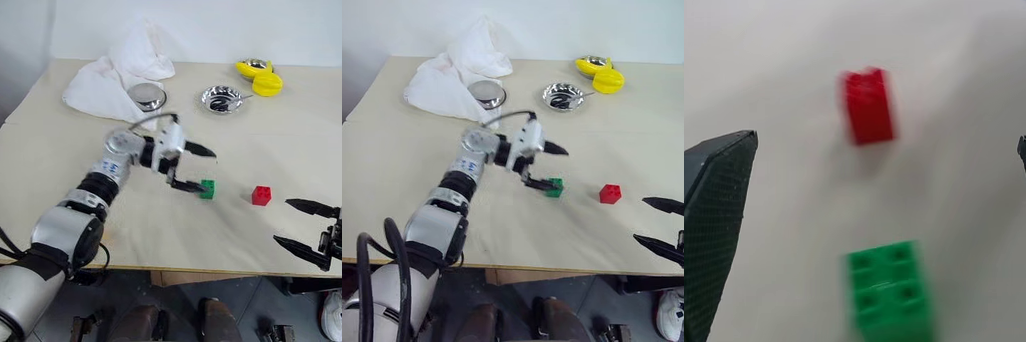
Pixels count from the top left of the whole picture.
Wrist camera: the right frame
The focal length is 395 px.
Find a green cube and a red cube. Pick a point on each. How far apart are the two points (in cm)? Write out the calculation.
Green cube: pixel (887, 299), depth ~ 14.9 cm
Red cube: pixel (869, 107), depth ~ 25.7 cm
Difference in the image plane ~ 7.8 cm
Depth difference = 25.7 - 14.9 = 10.8 cm
Total distance = sqrt(difference in the image plane**2 + depth difference**2) = sqrt(7.8**2 + 10.8**2) = 13.3 cm
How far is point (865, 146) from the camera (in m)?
0.275
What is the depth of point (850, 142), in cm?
28.1
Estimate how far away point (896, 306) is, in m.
0.146
